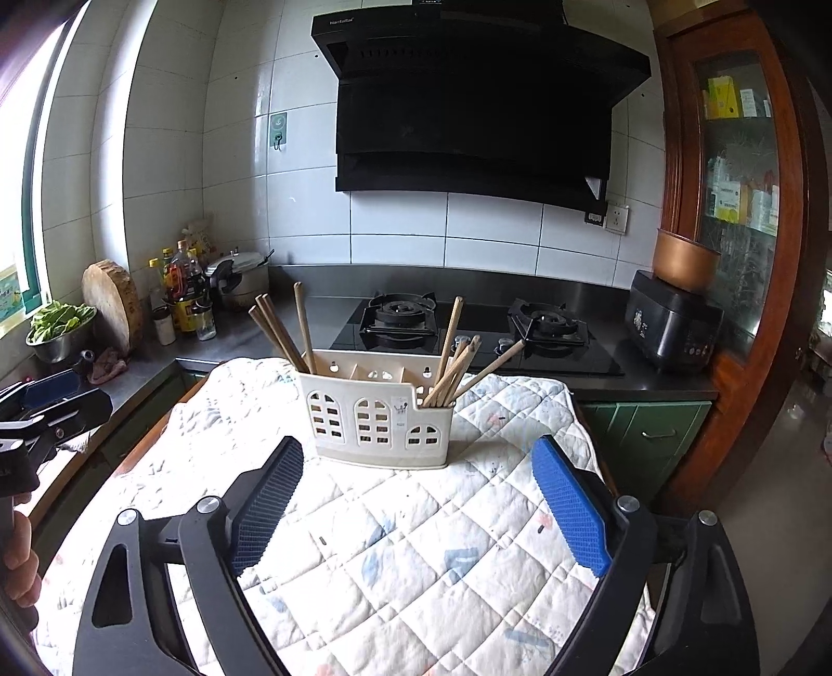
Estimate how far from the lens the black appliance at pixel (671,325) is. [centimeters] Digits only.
64.8
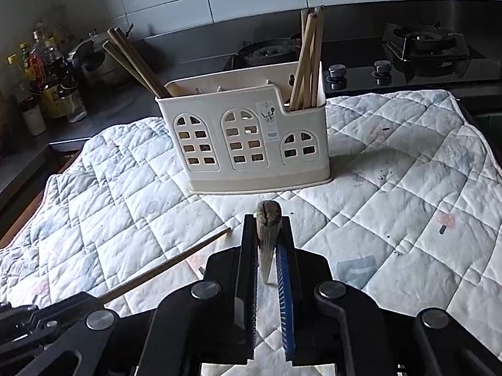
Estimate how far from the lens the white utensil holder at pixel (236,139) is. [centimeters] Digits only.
39.3
